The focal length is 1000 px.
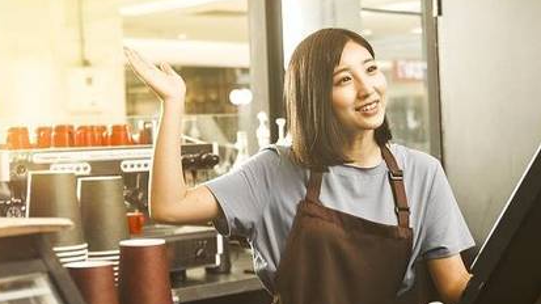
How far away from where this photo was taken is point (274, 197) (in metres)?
2.58

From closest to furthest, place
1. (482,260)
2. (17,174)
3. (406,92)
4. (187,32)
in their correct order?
1. (482,260)
2. (17,174)
3. (406,92)
4. (187,32)

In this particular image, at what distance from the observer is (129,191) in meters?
3.92

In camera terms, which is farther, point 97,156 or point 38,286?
point 97,156

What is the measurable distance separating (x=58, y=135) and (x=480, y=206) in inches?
67.4

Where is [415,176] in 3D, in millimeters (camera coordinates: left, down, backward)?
(-379, 63, -2597)

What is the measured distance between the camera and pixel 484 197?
3692 mm

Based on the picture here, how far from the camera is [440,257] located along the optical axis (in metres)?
2.52

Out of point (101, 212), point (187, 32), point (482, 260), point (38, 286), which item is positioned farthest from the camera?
point (187, 32)

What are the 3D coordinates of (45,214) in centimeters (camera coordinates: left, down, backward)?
(43, 12, -196)

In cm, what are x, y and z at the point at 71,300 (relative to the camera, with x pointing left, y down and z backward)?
(27, 20, -136)

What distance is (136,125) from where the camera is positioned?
16.5ft

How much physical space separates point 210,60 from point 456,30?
1187 cm

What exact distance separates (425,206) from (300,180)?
12.9 inches

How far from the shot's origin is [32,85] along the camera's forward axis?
36.3 ft

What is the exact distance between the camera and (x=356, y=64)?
2572 mm

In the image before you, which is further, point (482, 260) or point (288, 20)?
point (288, 20)

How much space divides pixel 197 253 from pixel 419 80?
1327mm

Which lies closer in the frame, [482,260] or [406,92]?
[482,260]

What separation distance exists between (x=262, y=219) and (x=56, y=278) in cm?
124

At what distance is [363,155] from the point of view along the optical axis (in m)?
2.61

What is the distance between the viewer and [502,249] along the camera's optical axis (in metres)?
1.57

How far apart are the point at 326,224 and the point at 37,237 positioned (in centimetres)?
120
